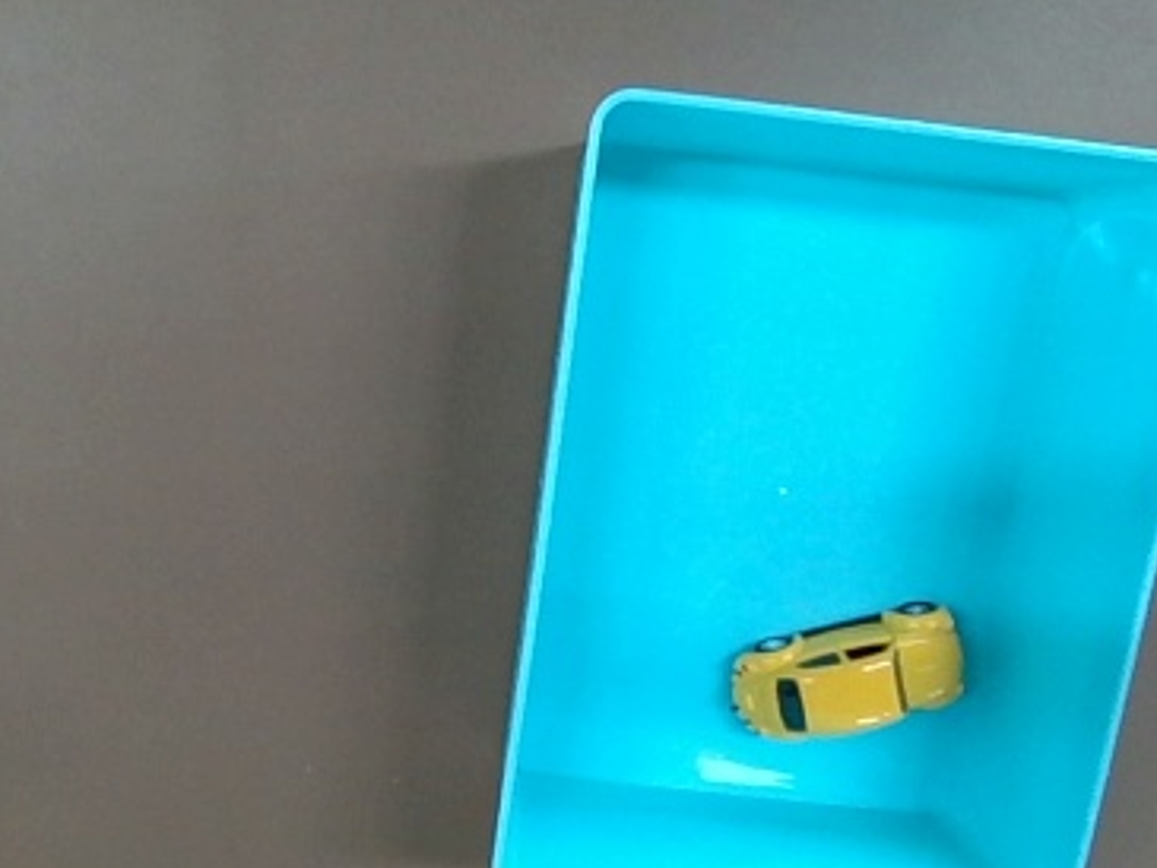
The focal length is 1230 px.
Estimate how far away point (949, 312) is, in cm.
55.3
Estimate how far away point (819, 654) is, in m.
0.559
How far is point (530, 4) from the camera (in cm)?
52.7
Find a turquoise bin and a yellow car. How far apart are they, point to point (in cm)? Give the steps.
Turquoise bin: pixel (885, 362), depth ≈ 55.8 cm
Yellow car: pixel (844, 679), depth ≈ 55.0 cm
Offset across the image ≈ 14.5 cm
Depth offset = 55.8 − 55.0 = 0.8 cm
Straight-line distance = √(offset across the image² + depth offset²) = √(14.5² + 0.8²) = 14.5 cm
